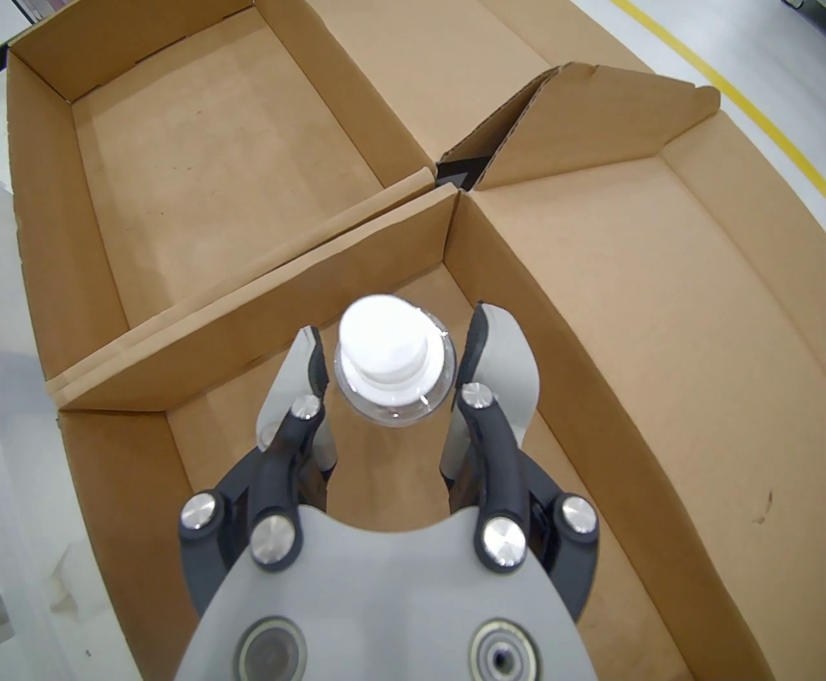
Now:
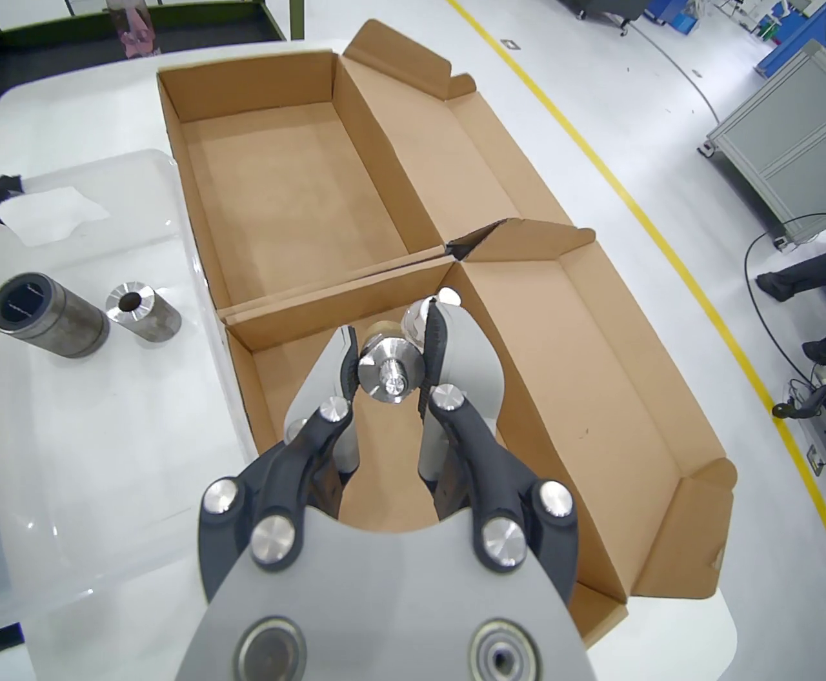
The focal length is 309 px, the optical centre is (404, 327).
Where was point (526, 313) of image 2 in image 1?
[626, 271]
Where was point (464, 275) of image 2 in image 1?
[479, 214]
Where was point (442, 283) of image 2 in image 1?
[448, 240]
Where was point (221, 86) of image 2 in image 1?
[95, 35]
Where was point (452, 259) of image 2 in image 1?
[451, 190]
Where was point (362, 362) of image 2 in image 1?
moved
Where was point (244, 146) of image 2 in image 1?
[141, 106]
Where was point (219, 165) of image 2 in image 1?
[112, 142]
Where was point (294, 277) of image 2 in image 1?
[216, 281]
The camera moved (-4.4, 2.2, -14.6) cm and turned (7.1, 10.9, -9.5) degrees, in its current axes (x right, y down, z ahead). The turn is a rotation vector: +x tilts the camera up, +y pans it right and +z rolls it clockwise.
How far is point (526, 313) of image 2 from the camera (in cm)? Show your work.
In image 1: (626, 271)
Lens distortion: too large to triangulate
Depth ≈ 31.5 cm
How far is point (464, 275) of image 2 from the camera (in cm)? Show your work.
In image 1: (479, 214)
Lens distortion: small
Corrected for the turn = (479, 214) rotated by (-7.1, -10.9, 9.5) degrees = (431, 267)
Disparity in x = 431 − 464 = -33 px
Pixels from centre = 431 − 404 = 27 px
Depth = (focal length × move right − pixels from centre × move ahead) ÷ disparity = (309 × (-4.4) − 27 × (-14.6)) ÷ (-33) = (-1359.6 − (-394.2)) ÷ (-33) = -965.4 ÷ (-33) = 29.3 cm
